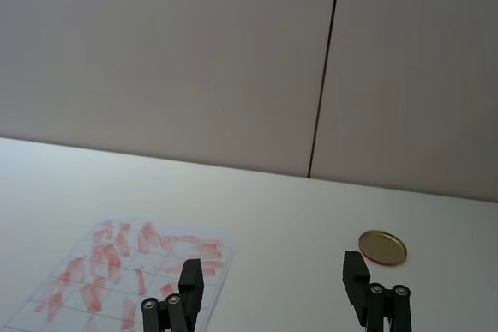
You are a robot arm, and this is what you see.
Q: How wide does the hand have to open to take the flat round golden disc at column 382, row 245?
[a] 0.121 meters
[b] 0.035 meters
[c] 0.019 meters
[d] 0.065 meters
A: d
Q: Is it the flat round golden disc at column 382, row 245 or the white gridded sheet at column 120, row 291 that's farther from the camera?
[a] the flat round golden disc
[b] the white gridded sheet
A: a
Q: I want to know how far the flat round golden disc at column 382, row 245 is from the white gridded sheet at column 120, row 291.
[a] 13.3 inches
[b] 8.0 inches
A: a
